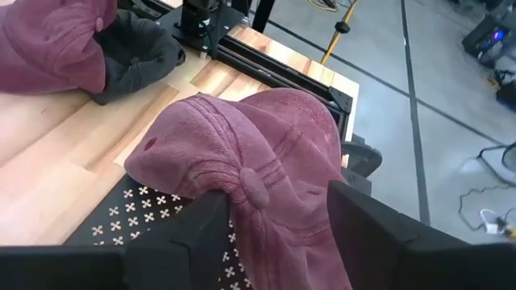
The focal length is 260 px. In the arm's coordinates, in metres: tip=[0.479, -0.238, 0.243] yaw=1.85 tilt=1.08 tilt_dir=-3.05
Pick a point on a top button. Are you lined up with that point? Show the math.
Top button: at (254, 189)
Going straight down, the gripper lands at: (269, 204)
Offset right in the image ~ -0.009 m
Offset up in the image ~ 0.004 m
Image right, in the arm's axes = (cos(yaw), sin(yaw)) = (cos(1.85), sin(1.85)) = (-0.276, 0.961)
Image up, in the arm's axes = (-sin(yaw), cos(yaw)) = (-0.961, -0.276)
Move = offset right * image right + offset up * image up = -0.009 * (-0.276, 0.961) + 0.004 * (-0.961, -0.276) = (-0.001, -0.010) m
New position = tip + move = (0.479, -0.238) + (-0.001, -0.010) = (0.478, -0.248) m
Length of the move = sqrt((-0.001)**2 + (-0.010)**2) = 0.010 m
Lined up (within 0.02 m)? 0.010 < 0.02, so yes
